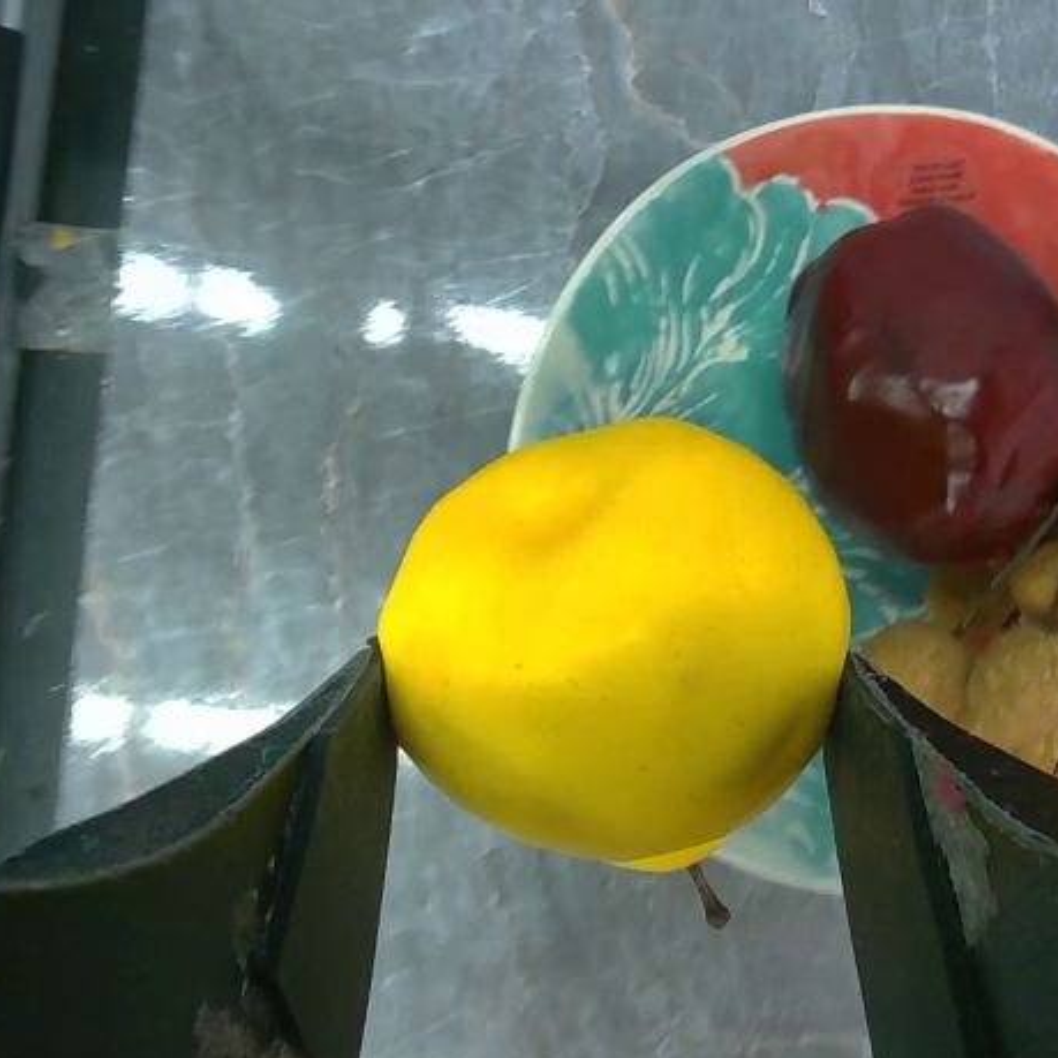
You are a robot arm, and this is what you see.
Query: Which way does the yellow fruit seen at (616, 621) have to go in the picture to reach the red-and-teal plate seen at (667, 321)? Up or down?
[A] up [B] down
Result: A
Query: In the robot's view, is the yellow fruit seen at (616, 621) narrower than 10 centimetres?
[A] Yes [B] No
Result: A
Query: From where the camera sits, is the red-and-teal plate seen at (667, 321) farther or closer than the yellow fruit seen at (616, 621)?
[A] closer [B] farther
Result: B
